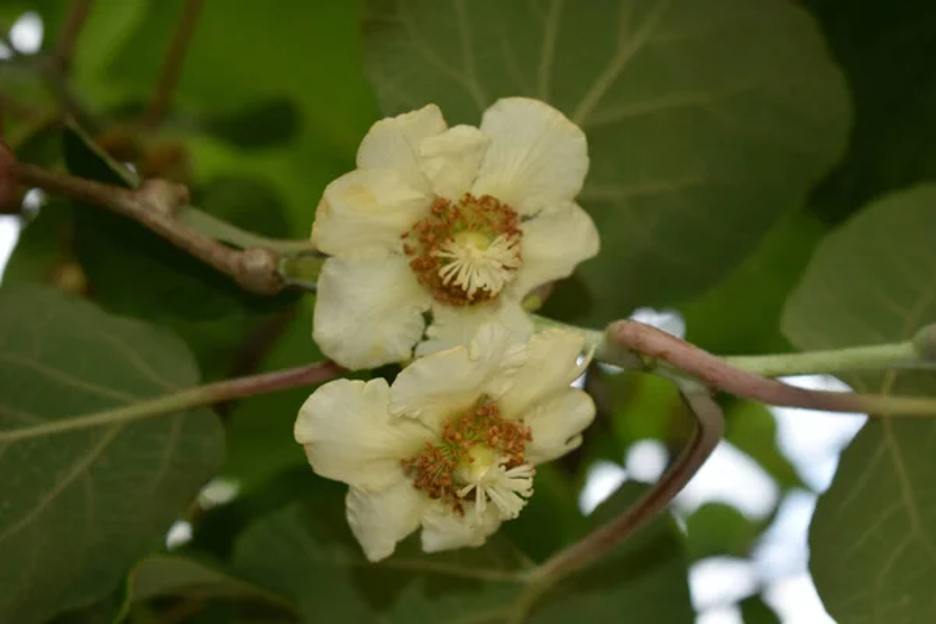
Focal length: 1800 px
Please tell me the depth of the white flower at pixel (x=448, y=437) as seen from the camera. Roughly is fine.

33 cm

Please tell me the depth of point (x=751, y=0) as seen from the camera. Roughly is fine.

40 cm

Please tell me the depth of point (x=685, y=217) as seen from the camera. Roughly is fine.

40 cm

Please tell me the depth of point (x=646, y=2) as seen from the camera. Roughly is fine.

39 cm

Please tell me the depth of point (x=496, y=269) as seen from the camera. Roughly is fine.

34 cm

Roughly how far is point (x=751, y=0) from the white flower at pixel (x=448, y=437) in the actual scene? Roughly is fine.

13 cm

